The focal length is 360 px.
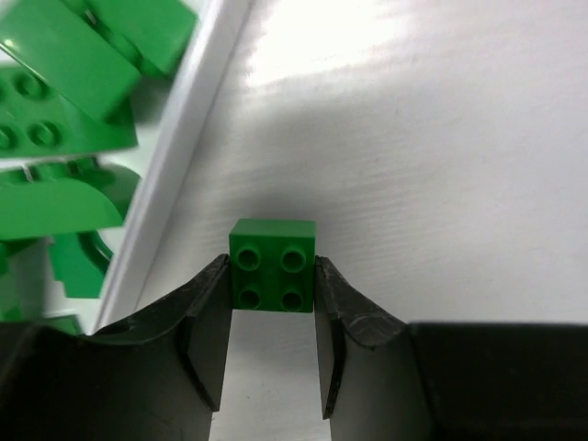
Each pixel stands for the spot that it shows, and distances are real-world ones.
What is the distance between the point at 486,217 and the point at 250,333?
0.122m

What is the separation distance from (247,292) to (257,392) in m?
0.083

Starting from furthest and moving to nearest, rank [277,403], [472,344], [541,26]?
[277,403]
[541,26]
[472,344]

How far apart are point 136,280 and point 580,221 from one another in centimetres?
19.5

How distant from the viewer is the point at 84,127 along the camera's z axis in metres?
0.124

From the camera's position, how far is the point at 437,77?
13.9cm

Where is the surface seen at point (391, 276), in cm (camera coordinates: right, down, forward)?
(4.9, 2.4, 16.7)

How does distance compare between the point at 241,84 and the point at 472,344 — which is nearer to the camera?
the point at 472,344

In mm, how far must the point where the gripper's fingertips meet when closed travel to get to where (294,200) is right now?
29

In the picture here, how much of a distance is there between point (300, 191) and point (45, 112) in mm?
97

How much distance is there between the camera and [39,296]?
16.7 centimetres

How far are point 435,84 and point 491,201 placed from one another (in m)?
0.057

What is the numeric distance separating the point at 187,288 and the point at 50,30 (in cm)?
7.6

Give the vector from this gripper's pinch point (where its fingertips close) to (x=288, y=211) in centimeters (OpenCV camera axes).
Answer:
(0.6, -2.2, 0.9)

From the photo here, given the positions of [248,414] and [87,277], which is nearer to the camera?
[87,277]

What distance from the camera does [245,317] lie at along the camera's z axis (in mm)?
176

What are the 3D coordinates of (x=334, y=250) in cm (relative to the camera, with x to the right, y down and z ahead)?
(2.2, 1.2, 16.4)

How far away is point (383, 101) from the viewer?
14.3 cm

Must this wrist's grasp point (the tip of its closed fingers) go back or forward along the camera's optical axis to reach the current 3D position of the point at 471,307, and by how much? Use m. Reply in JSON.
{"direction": "forward", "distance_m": 0.023}

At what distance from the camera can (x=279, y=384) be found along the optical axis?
189mm

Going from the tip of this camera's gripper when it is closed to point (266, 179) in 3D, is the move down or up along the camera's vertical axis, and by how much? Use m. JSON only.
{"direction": "up", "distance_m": 0.036}

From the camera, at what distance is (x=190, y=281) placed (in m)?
0.111

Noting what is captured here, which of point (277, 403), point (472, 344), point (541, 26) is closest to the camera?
point (472, 344)

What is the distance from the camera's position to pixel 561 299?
0.558 ft

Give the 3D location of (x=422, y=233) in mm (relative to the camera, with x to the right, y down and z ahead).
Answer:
(60, 4, 161)

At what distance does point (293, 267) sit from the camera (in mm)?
128

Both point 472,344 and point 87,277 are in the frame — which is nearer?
point 472,344
